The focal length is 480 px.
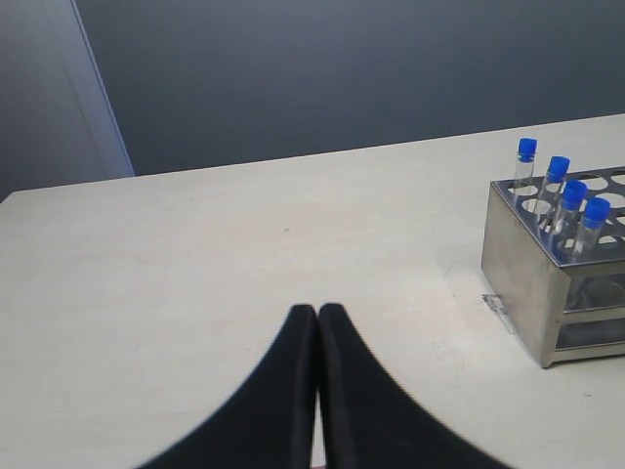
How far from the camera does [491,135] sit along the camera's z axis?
72.6 centimetres

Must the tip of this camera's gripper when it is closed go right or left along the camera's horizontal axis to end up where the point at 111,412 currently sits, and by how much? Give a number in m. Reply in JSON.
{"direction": "left", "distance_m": 0.146}

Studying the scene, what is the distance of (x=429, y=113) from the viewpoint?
101.4cm

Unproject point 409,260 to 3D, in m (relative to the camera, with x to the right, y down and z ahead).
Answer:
(0.098, 0.047, 0.474)

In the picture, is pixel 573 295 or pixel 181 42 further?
pixel 181 42

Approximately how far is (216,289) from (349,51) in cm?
62.4

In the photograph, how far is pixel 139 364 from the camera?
15.41 inches

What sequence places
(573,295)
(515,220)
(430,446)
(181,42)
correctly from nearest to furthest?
(430,446), (573,295), (515,220), (181,42)

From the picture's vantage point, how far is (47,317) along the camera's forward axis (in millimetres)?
462

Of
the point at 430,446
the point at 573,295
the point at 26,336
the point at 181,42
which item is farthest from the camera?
the point at 181,42

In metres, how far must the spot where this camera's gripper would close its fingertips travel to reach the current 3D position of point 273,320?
0.307

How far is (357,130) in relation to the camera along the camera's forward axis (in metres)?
1.020

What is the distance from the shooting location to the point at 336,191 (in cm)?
61.4

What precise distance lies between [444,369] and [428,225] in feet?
0.662

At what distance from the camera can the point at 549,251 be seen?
31.9 cm

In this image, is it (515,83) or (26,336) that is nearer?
(26,336)

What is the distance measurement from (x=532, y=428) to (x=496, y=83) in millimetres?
825

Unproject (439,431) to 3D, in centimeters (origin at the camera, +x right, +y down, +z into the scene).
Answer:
(1.7, 2.9, 6.5)

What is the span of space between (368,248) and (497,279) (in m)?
0.134

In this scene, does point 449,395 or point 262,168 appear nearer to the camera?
point 449,395

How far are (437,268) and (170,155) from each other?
0.730 metres

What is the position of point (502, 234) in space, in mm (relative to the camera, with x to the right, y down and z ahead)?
(156, 18, 393)

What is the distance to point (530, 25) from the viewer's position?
92.7cm

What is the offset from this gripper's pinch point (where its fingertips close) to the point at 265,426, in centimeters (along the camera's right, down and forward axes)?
(-0.8, -0.2, -5.2)

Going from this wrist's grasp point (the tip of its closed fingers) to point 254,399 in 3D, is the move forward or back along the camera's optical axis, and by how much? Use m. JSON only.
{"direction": "back", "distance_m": 0.044}

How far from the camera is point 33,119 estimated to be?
3.090 feet

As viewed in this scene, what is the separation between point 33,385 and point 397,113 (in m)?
0.817
